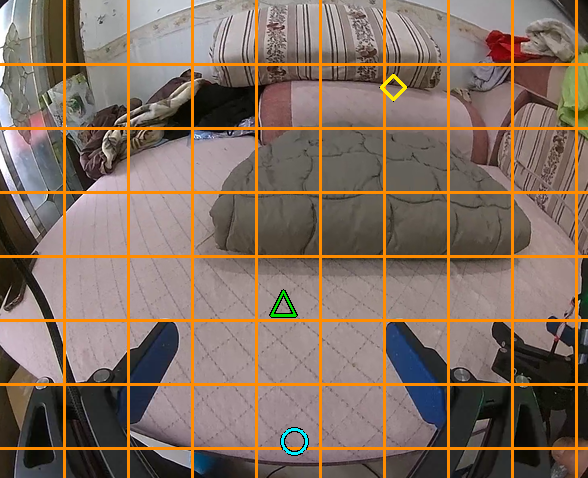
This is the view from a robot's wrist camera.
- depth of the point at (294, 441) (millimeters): 155
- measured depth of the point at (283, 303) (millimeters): 265
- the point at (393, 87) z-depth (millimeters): 638
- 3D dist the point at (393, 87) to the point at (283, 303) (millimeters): 746
